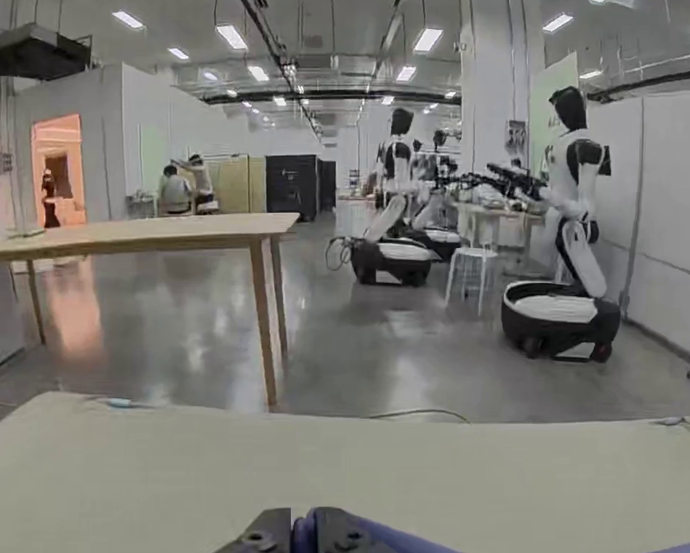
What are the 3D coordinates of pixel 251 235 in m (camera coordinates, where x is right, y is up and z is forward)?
(-0.326, 0.149, 1.436)

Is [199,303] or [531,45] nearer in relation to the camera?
[199,303]

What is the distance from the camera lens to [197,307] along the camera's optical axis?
3135mm

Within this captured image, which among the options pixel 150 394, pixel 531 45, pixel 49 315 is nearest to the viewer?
pixel 150 394

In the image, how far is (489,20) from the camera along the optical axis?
485.5 cm

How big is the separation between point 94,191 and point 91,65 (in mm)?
2199

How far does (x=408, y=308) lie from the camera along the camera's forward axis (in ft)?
10.043

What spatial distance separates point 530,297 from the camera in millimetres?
2228

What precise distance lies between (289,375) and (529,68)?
17.251 feet

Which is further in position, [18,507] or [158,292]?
[158,292]

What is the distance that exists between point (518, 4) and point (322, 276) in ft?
15.390

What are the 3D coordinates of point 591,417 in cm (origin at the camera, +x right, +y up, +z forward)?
(113.7, -59.3, 160.3)

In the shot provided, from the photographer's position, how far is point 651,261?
100.53 inches

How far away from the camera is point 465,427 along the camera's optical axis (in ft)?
2.552

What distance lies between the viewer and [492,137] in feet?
17.084

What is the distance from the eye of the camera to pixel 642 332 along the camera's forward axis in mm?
2636

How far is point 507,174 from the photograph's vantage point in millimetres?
1984

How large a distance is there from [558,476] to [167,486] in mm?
672

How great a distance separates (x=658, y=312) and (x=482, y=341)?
143.4cm

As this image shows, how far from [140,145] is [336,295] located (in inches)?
193.71

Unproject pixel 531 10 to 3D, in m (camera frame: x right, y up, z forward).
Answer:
(2.641, 3.740, 4.709)

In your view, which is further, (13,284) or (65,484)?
(13,284)

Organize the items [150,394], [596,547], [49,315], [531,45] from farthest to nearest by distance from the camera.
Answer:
[531,45], [49,315], [150,394], [596,547]
